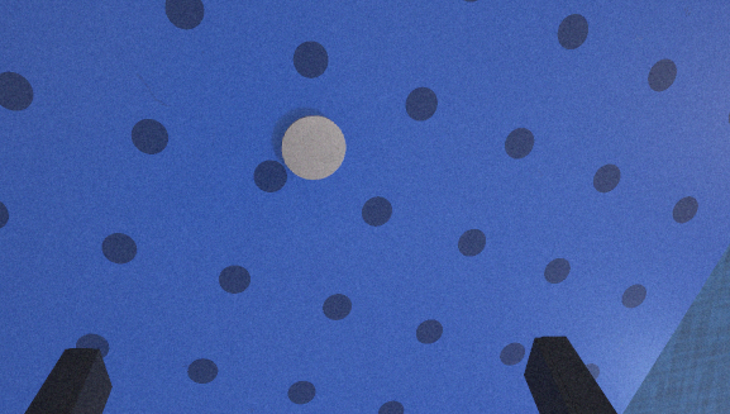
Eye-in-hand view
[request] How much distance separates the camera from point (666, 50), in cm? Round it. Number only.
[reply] 19
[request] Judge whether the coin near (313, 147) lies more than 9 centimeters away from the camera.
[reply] Yep
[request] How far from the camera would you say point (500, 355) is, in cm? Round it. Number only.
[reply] 22
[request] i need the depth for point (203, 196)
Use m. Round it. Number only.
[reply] 0.17
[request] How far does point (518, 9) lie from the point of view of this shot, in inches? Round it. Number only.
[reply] 7
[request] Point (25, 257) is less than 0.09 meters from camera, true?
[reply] Nope
